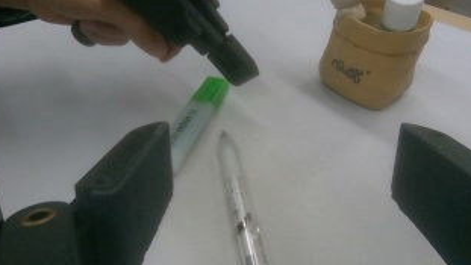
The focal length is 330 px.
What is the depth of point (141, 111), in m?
0.301
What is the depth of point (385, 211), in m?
0.218
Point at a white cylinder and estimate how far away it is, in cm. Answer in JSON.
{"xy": [403, 5], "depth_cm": 23.0}
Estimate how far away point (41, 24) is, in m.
0.434
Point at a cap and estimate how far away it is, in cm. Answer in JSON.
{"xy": [211, 91], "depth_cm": 30.1}
